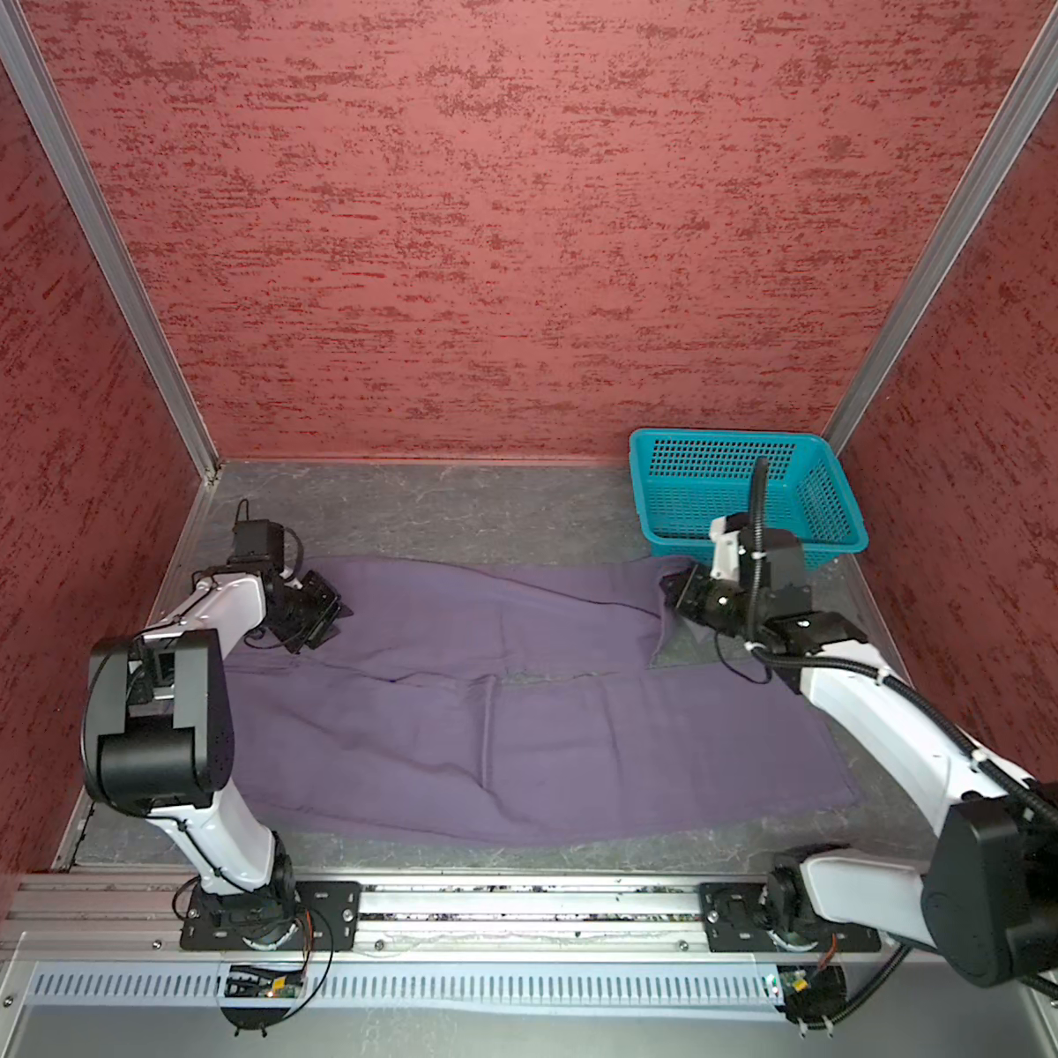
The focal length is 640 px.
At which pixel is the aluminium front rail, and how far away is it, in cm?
(50, 916), 76.4 cm
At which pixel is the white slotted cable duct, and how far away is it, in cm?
(44, 985), 71.5 cm
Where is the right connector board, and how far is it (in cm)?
(814, 996), 74.5 cm
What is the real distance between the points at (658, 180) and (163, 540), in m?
0.975
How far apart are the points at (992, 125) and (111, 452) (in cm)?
128.3
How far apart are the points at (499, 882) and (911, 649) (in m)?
0.741
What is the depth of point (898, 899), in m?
0.524
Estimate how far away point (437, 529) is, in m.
1.137
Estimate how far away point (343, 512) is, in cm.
116.7
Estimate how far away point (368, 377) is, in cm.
112.0
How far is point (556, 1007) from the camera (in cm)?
70.2
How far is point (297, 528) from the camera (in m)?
1.139
